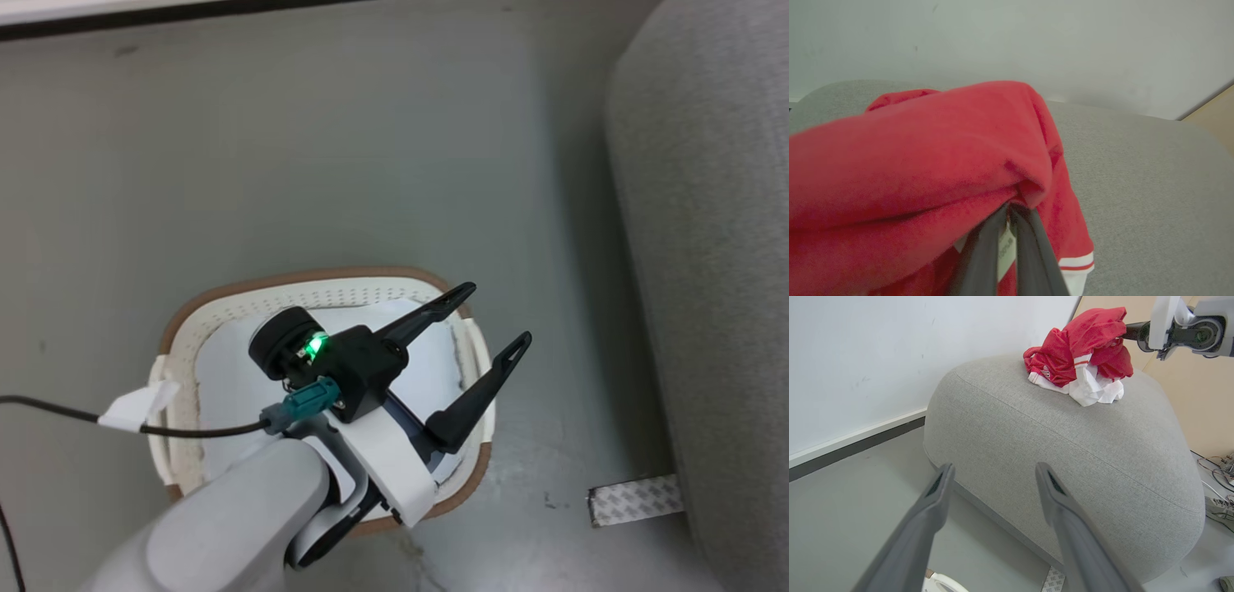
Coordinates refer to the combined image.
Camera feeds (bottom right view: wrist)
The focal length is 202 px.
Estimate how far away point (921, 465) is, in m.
0.630
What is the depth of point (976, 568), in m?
0.450
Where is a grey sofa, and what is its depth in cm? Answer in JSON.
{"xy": [1056, 431], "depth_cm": 33.5}
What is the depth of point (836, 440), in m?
0.518
